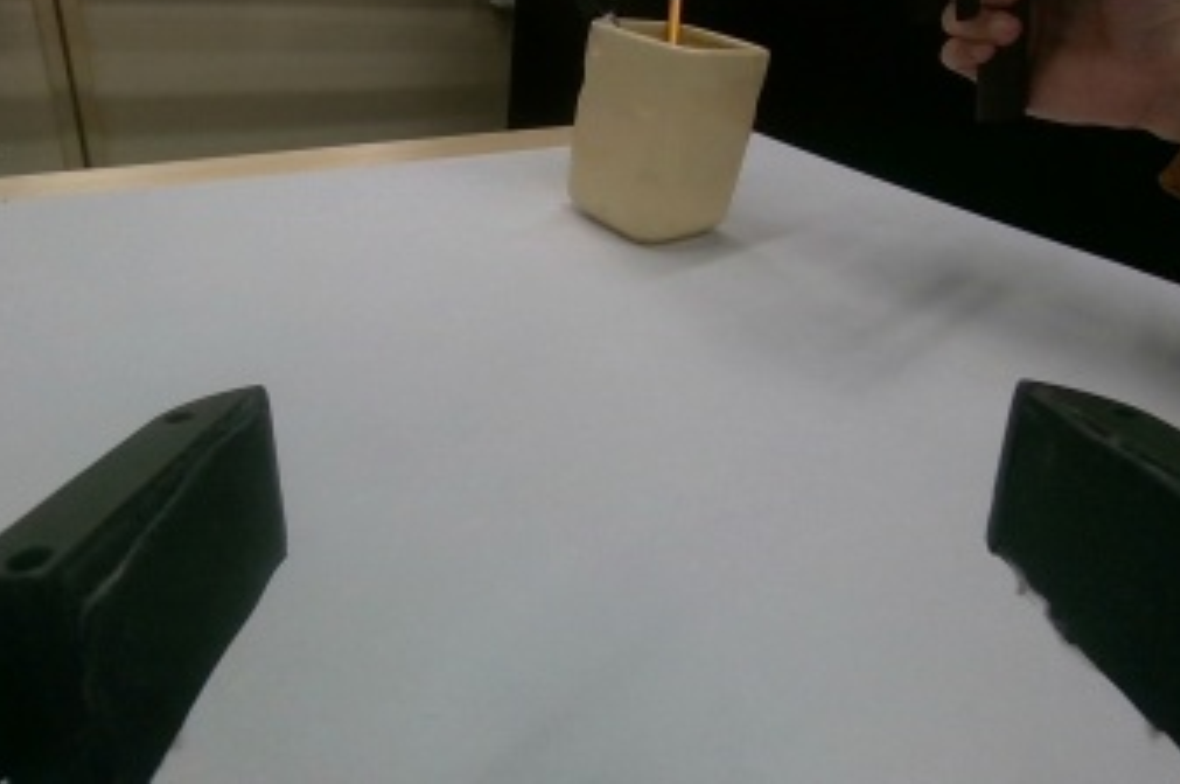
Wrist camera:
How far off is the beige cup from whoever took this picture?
approx. 39.5 cm

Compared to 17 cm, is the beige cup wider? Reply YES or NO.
NO

